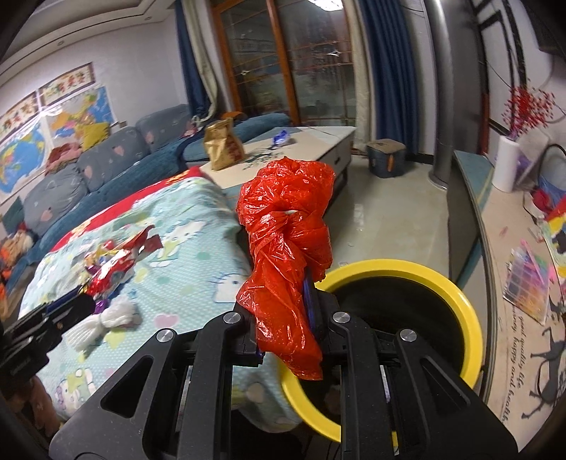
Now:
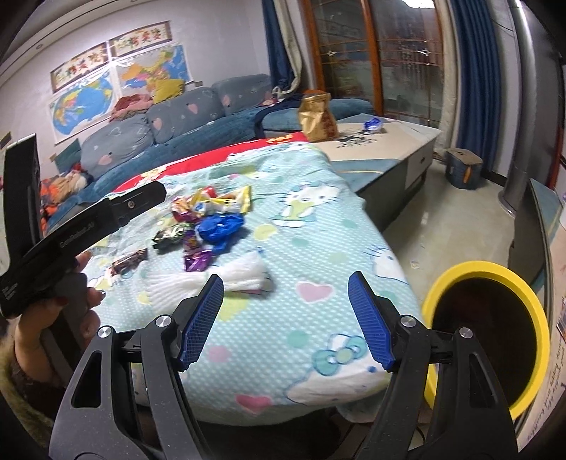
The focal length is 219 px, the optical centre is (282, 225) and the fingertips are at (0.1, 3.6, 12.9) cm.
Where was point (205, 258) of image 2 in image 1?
[102, 302]
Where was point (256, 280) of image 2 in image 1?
[124, 316]
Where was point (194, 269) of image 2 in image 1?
[97, 312]
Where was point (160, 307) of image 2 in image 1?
[74, 344]
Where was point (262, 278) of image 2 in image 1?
[130, 314]
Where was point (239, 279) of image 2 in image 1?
[116, 316]
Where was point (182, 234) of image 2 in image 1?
[90, 286]
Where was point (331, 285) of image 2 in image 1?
[177, 314]
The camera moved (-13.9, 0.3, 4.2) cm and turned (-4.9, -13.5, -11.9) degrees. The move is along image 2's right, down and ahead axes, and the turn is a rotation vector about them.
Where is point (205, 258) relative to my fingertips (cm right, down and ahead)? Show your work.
Match in image 1: (102, 302)
Lens distortion: too large to triangulate
Depth by eye ≈ 26.8 cm
Right of the camera ≈ -10.0 cm
Down from the camera ≈ 4.2 cm
Offset = (right, down, depth) - fingertips = (-10.0, 4.2, 26.8) - (0.1, 3.6, 12.9) = (-10.1, 0.6, 13.9) cm
If I closed now, would that point be between the fingertips? no
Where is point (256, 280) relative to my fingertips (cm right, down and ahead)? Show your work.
Match in image 1: (124, 316)
Lens distortion: too large to triangulate
Depth by eye ≈ 21.5 cm
Right of the camera = (x - centre x) * depth / focal length = (256 - 282) * 21.5 / 219 = -2.6 cm
Down from the camera = (y - centre y) * depth / focal length = (280 - 225) * 21.5 / 219 = 5.4 cm
Offset = (right, down, depth) - fingertips = (-2.6, 5.4, 21.5) - (0.1, 3.6, 12.9) = (-2.7, 1.8, 8.6) cm
If I closed now, would that point be between the fingertips? no
